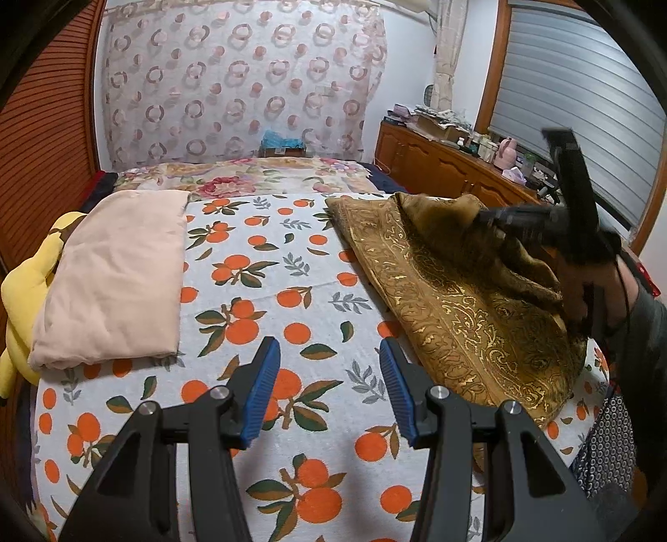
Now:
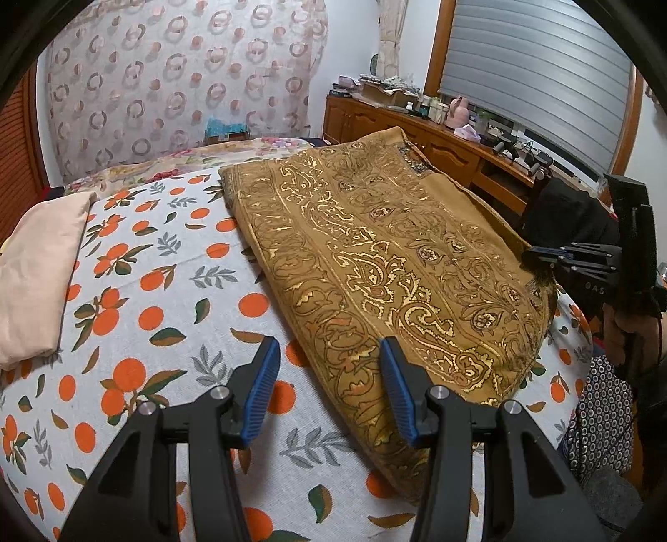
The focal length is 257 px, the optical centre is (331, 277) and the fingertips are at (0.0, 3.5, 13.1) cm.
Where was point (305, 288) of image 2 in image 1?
[427, 332]
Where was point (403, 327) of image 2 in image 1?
[489, 362]
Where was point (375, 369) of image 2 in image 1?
[476, 390]
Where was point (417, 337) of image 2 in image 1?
[497, 370]
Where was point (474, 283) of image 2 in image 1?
[532, 336]
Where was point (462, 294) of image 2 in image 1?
[524, 344]
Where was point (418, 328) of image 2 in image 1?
[497, 364]
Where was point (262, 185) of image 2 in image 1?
[371, 230]
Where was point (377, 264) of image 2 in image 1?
[469, 314]
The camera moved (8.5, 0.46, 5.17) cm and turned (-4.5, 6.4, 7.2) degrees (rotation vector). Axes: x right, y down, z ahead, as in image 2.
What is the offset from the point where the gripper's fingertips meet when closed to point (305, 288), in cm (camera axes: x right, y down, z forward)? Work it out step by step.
In image 1: (427, 332)
Lens distortion: too large to triangulate
Depth by eye: about 15.9 cm
Right of the camera = (x - centre x) * depth / focal length = (305 - 331) * 15.9 / 257 = -1.6 cm
Down from the camera = (y - centre y) * depth / focal length = (288 - 277) * 15.9 / 257 = 0.7 cm
From the fingertips = (right, down, depth) - fingertips = (-1.6, 0.7, 15.9) - (0.0, 3.5, 13.1) = (-1.6, -2.8, 2.8) cm
Between the fingers? no
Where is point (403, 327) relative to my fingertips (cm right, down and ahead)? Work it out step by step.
In image 1: (489, 362)
Lens distortion: too large to triangulate
Depth by eye: about 15.9 cm
Right of the camera: about 4.7 cm
Down from the camera: about 3.3 cm
From the fingertips = (right, down, depth) - fingertips = (4.7, 3.3, 15.9) - (0.0, 3.5, 13.1) = (4.7, -0.2, 2.8) cm
Between the fingers? no
